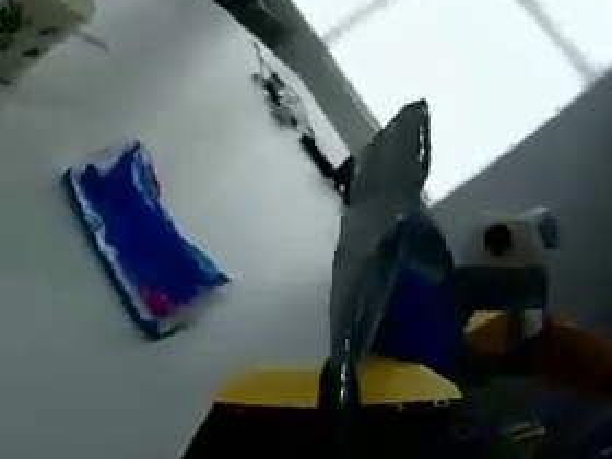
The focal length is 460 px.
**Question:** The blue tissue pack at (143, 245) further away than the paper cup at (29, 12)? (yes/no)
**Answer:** Yes

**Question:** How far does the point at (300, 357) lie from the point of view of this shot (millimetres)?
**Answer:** 465 mm

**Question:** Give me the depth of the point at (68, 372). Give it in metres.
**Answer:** 0.215 m

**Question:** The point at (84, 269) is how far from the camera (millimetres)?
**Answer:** 270 mm

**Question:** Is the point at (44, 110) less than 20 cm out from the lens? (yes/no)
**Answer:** No

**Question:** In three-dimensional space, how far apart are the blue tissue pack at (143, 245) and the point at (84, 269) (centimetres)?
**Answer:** 5.7 cm

